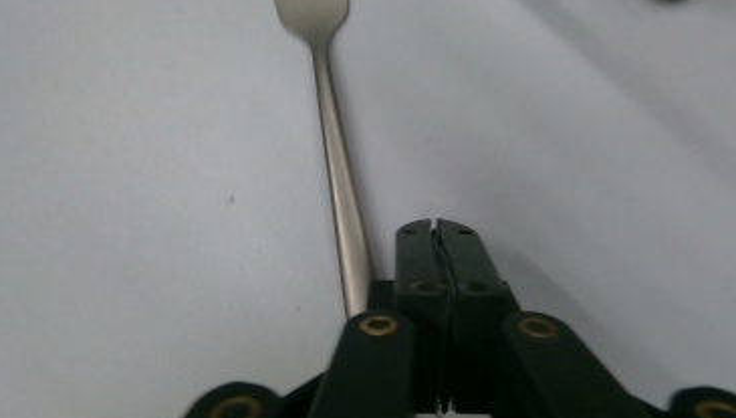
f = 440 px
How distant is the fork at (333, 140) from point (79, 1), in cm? ~9.8cm
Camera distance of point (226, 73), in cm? ~14.2cm
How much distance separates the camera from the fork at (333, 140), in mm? ~133mm
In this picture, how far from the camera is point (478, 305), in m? ~0.074m
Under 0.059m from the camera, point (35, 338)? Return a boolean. false
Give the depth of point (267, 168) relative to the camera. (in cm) ~13.5cm
